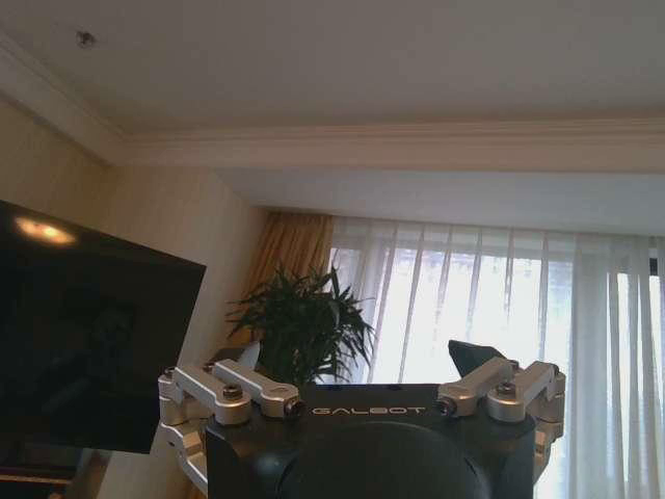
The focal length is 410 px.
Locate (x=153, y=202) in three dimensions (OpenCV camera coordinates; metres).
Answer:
(-1.095, -0.312, 2.476)

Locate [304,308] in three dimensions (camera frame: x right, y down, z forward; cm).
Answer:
(-13.2, 24.8, 187.1)

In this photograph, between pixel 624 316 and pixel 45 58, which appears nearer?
pixel 45 58

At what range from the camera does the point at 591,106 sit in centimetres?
167.9

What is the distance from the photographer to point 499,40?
1.446m

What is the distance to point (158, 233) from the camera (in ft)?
7.793

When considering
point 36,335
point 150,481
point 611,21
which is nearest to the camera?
point 611,21

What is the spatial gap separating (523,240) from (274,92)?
5.710 ft

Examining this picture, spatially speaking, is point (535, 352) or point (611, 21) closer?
point (611, 21)

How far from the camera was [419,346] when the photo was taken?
8.332 feet

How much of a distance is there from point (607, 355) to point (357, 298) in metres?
1.466

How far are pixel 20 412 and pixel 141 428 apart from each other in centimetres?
47.9

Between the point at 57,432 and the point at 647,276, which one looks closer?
the point at 57,432

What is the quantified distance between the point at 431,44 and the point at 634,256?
180.3 centimetres

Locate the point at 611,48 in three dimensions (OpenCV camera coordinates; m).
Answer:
(0.952, -0.704, 1.396)

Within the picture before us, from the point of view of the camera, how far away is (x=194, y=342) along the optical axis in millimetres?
2475

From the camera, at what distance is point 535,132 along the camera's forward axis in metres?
1.812

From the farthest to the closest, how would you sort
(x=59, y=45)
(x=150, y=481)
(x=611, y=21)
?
(x=150, y=481) > (x=59, y=45) > (x=611, y=21)

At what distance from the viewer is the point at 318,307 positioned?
1.875 metres

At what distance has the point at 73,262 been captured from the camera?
177.6cm

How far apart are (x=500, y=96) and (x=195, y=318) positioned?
2.002 m

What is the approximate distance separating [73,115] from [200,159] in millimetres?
752

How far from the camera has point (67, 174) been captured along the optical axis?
8.126 feet
